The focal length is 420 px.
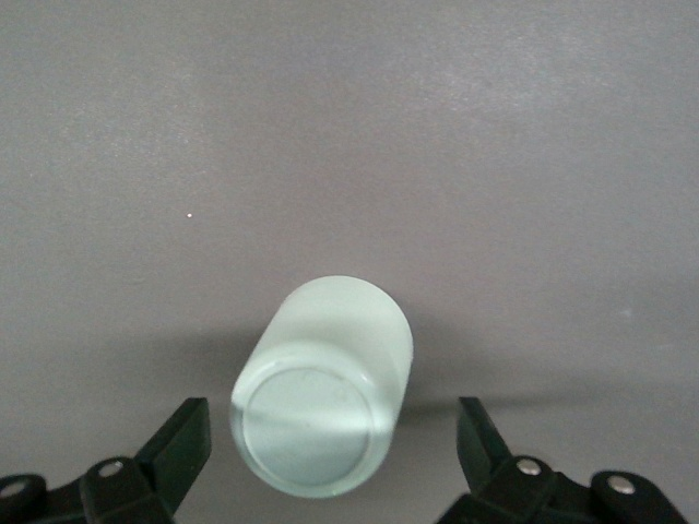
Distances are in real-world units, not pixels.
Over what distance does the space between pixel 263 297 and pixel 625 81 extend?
20.6 centimetres

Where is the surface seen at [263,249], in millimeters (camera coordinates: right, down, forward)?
(-47, -7, 223)

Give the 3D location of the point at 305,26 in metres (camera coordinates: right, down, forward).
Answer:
(-0.023, -0.118, 0.208)

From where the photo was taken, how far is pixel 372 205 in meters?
0.215

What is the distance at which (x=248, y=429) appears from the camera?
126mm

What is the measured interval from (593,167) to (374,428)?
16.6 centimetres

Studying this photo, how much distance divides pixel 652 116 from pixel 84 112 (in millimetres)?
286

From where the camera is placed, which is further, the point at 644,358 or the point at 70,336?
the point at 70,336

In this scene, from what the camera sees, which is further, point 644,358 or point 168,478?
point 644,358

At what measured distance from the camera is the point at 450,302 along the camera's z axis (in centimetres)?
21.7

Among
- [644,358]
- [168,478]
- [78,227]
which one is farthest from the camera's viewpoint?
[78,227]

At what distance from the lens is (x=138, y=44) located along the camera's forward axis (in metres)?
0.217

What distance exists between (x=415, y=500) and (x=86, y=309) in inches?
8.34

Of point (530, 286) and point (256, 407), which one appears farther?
point (530, 286)

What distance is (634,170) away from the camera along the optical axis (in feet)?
0.661

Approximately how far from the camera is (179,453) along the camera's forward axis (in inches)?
5.03

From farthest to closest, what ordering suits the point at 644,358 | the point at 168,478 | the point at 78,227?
1. the point at 78,227
2. the point at 644,358
3. the point at 168,478

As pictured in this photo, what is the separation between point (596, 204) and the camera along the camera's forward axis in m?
0.205

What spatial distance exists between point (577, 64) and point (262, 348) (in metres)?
0.193

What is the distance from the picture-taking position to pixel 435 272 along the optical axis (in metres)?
0.216

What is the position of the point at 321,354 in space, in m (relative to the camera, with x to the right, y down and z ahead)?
(-0.009, 0.026, 0.122)

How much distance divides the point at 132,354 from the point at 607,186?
26.5 cm

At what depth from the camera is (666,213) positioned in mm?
202
